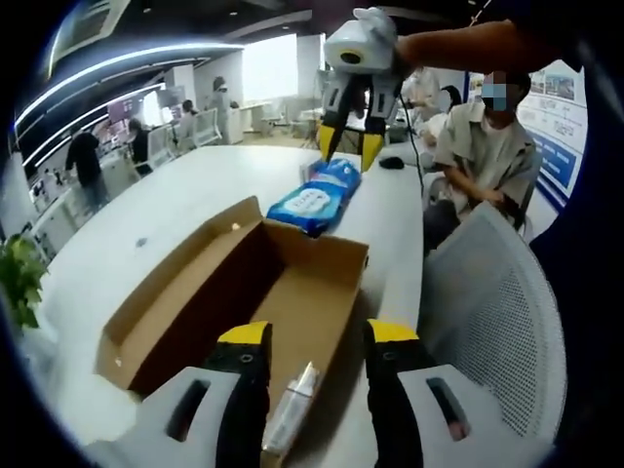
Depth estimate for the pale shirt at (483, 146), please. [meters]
around 0.586 m
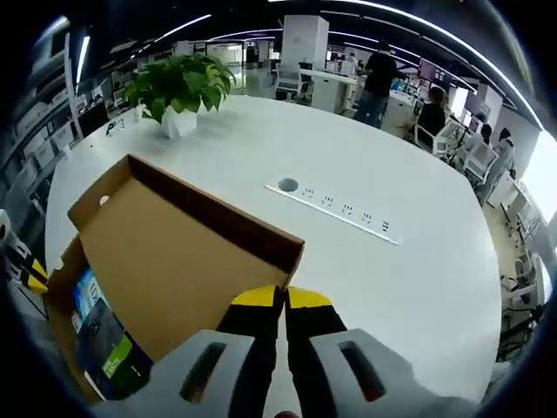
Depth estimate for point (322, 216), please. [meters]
around 0.322 m
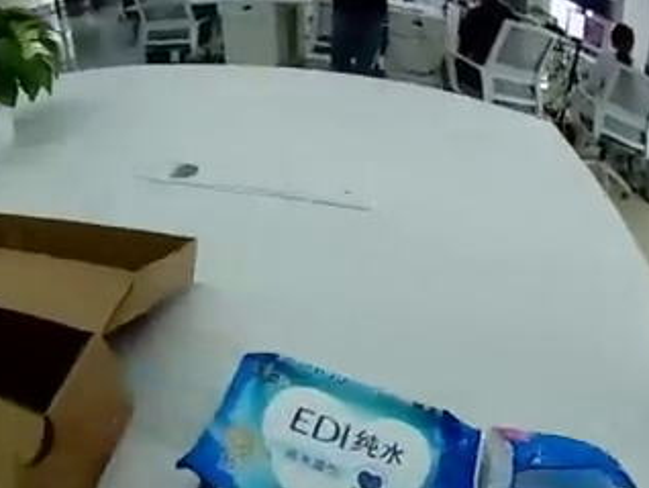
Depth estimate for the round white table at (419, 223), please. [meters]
around 0.504 m
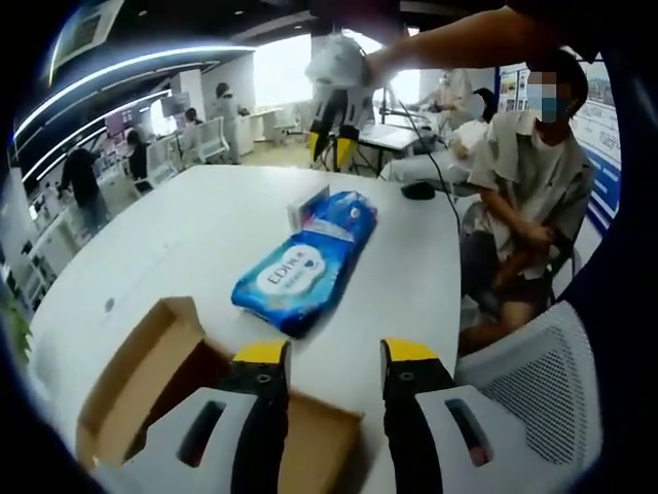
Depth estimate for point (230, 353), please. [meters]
around 0.151 m
